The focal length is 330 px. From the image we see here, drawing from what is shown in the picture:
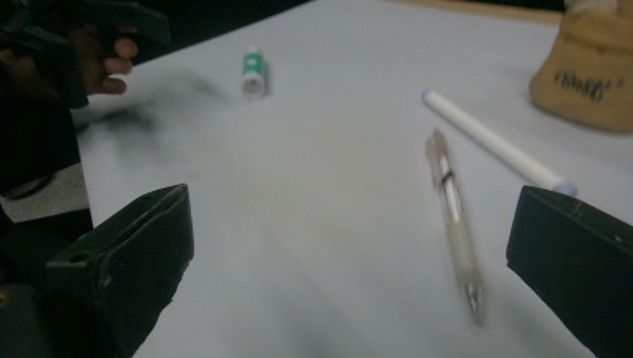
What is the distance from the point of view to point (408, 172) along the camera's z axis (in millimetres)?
232

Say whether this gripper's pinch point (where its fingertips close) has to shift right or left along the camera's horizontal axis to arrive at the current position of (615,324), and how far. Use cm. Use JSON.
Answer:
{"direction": "right", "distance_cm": 4.9}

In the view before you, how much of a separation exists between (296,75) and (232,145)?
0.455 ft

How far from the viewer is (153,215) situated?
0.072m

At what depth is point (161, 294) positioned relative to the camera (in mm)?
73

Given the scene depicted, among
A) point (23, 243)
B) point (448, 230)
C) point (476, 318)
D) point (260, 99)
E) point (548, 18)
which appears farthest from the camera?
point (548, 18)

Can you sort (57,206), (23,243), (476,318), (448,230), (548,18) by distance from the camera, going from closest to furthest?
(476,318) → (448,230) → (23,243) → (548,18) → (57,206)

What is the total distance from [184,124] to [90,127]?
0.129 m

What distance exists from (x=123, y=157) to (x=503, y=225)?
1.065 feet

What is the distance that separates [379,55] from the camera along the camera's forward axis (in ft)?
1.267

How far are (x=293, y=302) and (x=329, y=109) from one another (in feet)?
0.639

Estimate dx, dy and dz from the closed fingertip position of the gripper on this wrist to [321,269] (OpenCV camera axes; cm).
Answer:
(-0.6, 4.5, 7.3)

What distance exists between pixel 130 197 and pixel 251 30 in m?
0.385

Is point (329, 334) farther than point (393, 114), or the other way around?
point (393, 114)

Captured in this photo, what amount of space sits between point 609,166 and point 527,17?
34.0 centimetres

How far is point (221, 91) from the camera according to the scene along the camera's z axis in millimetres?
385

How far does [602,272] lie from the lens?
0.064 metres

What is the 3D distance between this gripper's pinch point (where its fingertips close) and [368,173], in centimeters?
13.0

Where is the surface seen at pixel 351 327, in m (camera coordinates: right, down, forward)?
(0.017, 0.073, 0.158)

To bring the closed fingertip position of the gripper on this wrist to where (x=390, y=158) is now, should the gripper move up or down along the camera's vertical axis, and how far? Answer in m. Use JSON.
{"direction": "up", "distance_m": 0.022}

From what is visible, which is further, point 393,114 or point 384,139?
point 393,114

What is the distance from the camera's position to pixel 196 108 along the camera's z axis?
365mm

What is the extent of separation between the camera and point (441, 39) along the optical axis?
1.290 ft

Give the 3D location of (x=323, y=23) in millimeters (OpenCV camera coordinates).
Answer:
(11, -246, 510)

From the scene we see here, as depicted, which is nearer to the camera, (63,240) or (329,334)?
(329,334)

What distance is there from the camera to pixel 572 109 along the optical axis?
0.232 metres

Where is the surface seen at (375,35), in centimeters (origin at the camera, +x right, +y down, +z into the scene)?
(8.0, -19.4, 43.6)
